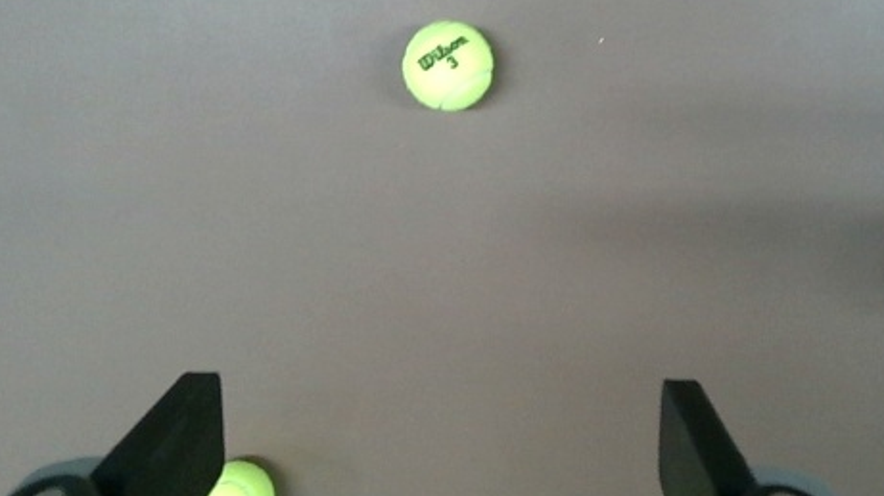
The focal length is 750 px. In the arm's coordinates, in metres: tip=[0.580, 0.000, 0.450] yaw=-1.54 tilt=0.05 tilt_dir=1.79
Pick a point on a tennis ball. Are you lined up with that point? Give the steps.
Tennis ball: pixel (447, 64)
Going straight down, the gripper lands at: (503, 163)
Offset right in the picture ≈ -0.038 m
Offset up in the picture ≈ 0.081 m
Picture right, in the arm's axes = (cos(yaw), sin(yaw)) = (cos(-1.54), sin(-1.54)) = (0.031, -1.000)
Picture up, in the arm's axes = (-sin(yaw), cos(yaw)) = (1.000, 0.031)
Move = offset right × picture right + offset up × picture up = -0.038 × (0.031, -1.000) + 0.081 × (1.000, 0.031) = (0.080, 0.041) m
Goal = tip + move = (0.580, 0.000) + (0.080, 0.041) = (0.660, 0.041) m
Distance to move = √(0.080² + 0.041²) = 0.090 m
Lined up (within 0.02 m)? 0.090 ≥ 0.02, so no
